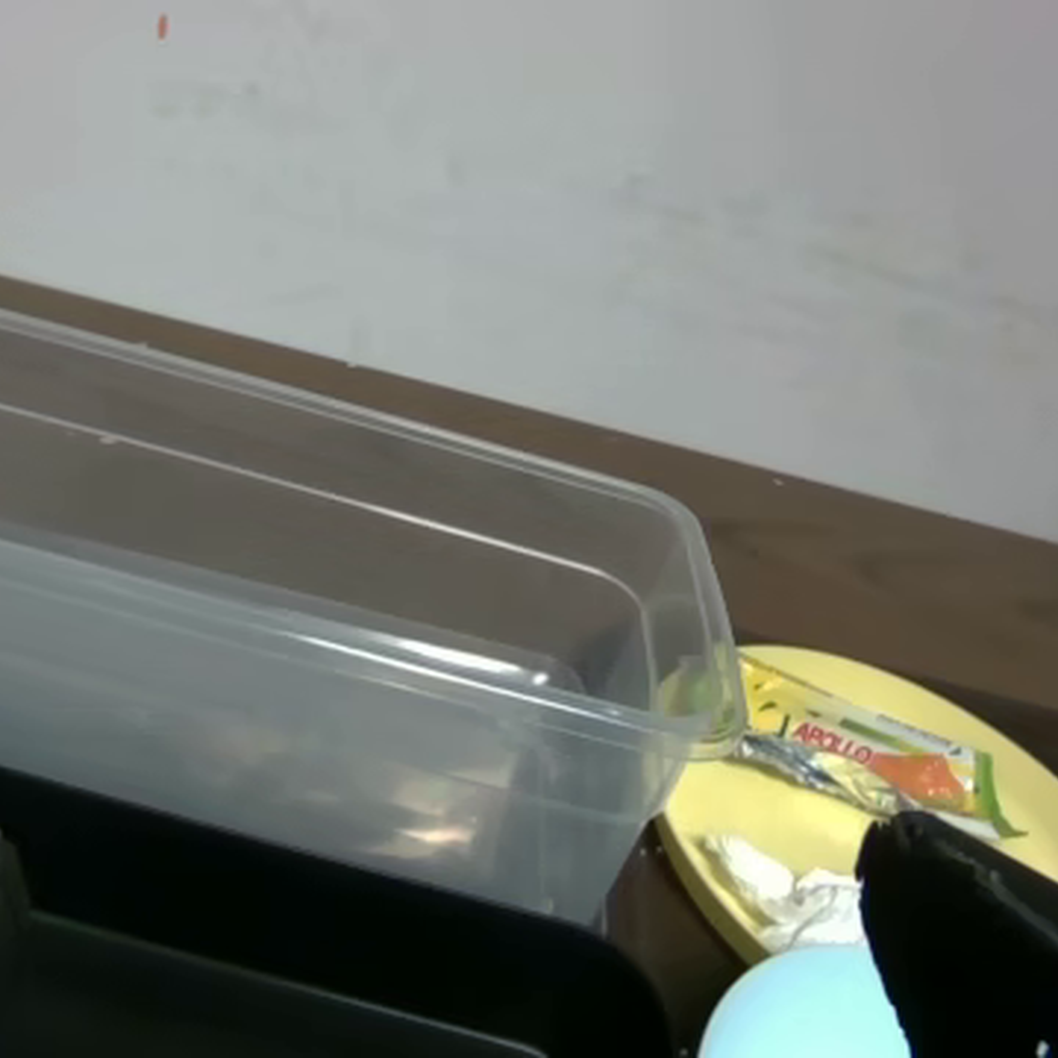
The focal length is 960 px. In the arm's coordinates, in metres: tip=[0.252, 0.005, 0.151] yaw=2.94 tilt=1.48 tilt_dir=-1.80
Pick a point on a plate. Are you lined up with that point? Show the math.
Plate: at (733, 797)
Going straight down, the gripper lands: below the image
Error right in the image ≈ 0.155 m
Error up in the image ≈ 0.184 m
Image right, in the arm's axes = (cos(yaw), sin(yaw)) = (cos(2.94), sin(2.94)) = (-0.980, 0.200)
Image up, in the arm's axes = (-sin(yaw), cos(yaw)) = (-0.200, -0.980)
Move = error right × image right + error up × image up = 0.155 × (-0.980, 0.200) + 0.184 × (-0.200, -0.980) = (-0.189, -0.149) m
Goal = tip + move = (0.252, 0.005) + (-0.189, -0.149) = (0.063, -0.144) m
Distance to move = √((-0.189)² + (-0.149)²) = 0.241 m
Lined up (within 0.02 m)? 0.241 ≥ 0.02, so no
